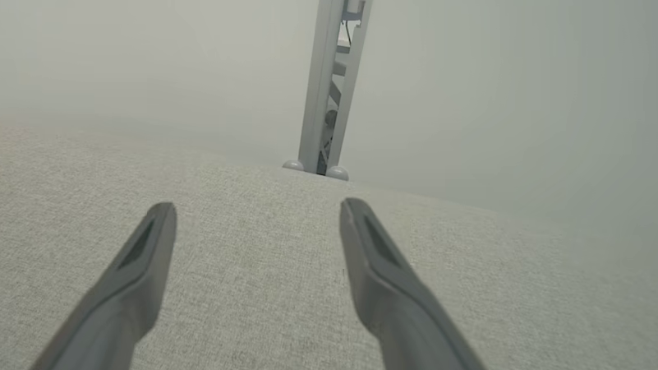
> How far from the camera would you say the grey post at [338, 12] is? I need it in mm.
567 mm
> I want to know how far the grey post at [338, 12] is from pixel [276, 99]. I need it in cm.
16.1 cm
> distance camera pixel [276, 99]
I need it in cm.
63.5 cm
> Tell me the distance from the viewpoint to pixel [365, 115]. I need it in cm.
64.0 cm
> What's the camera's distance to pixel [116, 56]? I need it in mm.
622 mm
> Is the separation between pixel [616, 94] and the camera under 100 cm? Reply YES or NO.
YES
